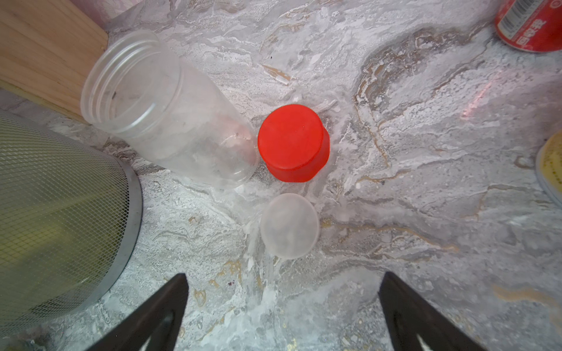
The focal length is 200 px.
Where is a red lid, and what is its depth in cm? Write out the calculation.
Position in the image: (293, 138)
Edges: (276, 109), (312, 177)
Span in the image = √((312 - 276)² + (177 - 109)²) = 77 px
Real span ≈ 7.2 cm
Depth = focal length · real span / span in the image = 200 · 7.2 / 77 = 18.7 cm
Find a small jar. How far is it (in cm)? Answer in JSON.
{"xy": [149, 99], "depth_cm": 10.7}
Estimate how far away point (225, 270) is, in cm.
19.9
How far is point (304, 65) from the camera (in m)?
0.240
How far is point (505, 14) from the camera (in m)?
0.169
